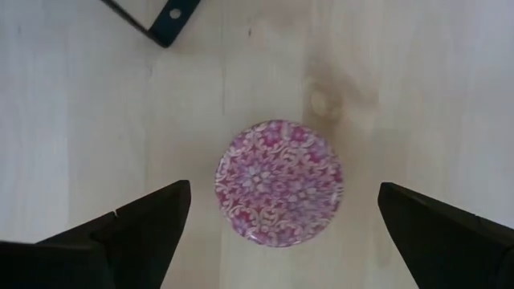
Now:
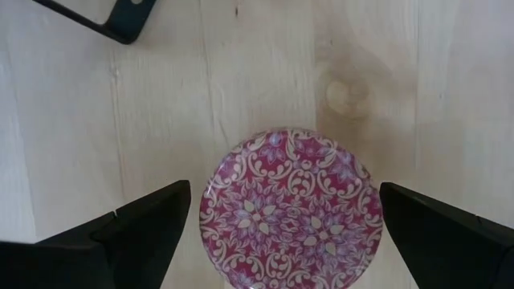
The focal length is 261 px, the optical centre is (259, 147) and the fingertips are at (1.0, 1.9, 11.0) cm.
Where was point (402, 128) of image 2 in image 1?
[365, 130]
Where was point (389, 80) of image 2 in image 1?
[358, 95]
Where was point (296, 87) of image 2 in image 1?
[289, 93]
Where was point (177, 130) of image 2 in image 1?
[197, 122]
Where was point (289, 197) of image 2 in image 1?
[280, 166]
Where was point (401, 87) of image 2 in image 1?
[366, 101]
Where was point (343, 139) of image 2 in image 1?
[320, 131]
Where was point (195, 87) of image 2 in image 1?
[212, 87]
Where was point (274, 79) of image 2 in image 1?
[272, 86]
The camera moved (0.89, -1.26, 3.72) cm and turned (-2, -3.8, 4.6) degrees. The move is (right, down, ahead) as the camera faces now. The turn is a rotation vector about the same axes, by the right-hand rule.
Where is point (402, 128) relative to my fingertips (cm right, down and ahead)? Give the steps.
In image 1: (365, 130)
Lens distortion: small
With the camera's turn undone = (365, 130) rotated by (2, 3.8, -4.6) degrees = (384, 111)
Parallax in x = 384 − 402 = -18 px
Pixels from centre = 384 − 259 = 125 px
Depth = (focal length × move right − pixels from centre × move ahead) ÷ parallax = (261 × 0.89 − 125 × 3.72) ÷ (-18) = (232.29 − 465) ÷ (-18) = -232.71 ÷ (-18) = 12.9 cm
Right of the camera = (x − centre x) × depth ÷ focal length = (402 − 259) × 12.9 ÷ 261 = 7.1 cm
Down from the camera = (y − centre y) × depth ÷ focal length = (128 − 147) × 12.9 ÷ 261 = -0.9 cm
Offset = (right, down, depth) − fingertips = (7.1, -0.9, 12.9) − (1.0, 1.9, 11.0) = (6.1, -2.8, 1.9) cm
Between the fingers? no
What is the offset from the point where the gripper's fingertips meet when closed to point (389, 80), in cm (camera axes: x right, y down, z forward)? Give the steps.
In image 1: (358, 95)
Lens distortion: small, but there's too little parallax to triangulate reliably
Depth by eye ≈ 12.1 cm
Right of the camera = (x − centre x) × depth ÷ focal length = (389 − 259) × 12.1 ÷ 261 = 6.0 cm
Down from the camera = (y − centre y) × depth ÷ focal length = (80 − 147) × 12.1 ÷ 261 = -3.1 cm
Offset = (right, down, depth) − fingertips = (6.0, -3.1, 12.1) − (1.0, 1.9, 11.0) = (5.0, -5.0, 1.1) cm
Between the fingers? no
